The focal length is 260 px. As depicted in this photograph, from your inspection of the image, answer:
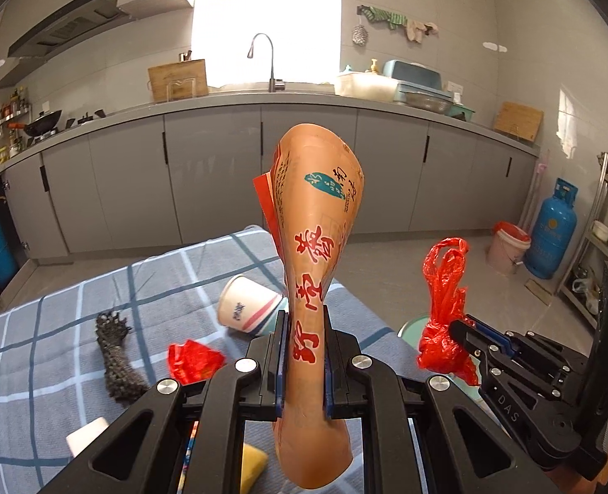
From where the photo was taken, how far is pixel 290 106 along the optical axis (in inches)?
37.85

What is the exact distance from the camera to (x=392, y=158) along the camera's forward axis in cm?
116.6

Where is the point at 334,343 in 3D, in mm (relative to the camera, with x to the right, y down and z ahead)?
(11, 35, 89)

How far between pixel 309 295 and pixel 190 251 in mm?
392

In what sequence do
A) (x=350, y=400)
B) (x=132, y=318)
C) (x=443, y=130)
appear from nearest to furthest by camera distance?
(x=350, y=400) → (x=132, y=318) → (x=443, y=130)

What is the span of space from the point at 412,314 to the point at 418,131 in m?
0.882

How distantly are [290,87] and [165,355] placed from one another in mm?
1583

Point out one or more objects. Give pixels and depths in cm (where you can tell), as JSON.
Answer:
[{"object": "glossy orange food pouch", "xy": [317, 244], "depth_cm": 10.0}, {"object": "checked-cloth counter", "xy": [53, 352]}]

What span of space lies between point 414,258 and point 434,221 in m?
0.299

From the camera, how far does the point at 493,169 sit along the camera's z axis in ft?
4.218

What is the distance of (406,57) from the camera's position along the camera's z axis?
4.380 ft

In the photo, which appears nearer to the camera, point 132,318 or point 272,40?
point 132,318

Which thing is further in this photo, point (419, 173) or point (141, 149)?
point (419, 173)

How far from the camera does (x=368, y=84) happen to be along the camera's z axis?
97.1 cm

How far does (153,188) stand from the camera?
102.6 cm

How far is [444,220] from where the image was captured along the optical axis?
143.6 cm

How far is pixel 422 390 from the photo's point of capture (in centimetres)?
6.5

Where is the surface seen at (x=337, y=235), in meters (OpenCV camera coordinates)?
(0.014, -0.005, 0.107)
